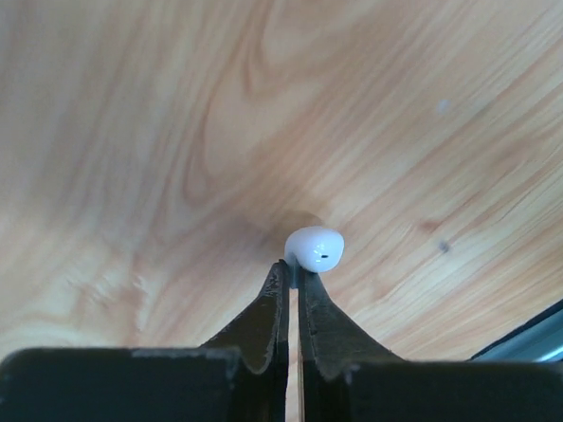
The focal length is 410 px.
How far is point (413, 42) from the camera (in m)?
0.110
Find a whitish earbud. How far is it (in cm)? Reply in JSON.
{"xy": [316, 244], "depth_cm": 12.9}
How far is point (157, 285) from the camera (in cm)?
16.2
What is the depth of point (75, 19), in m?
0.101
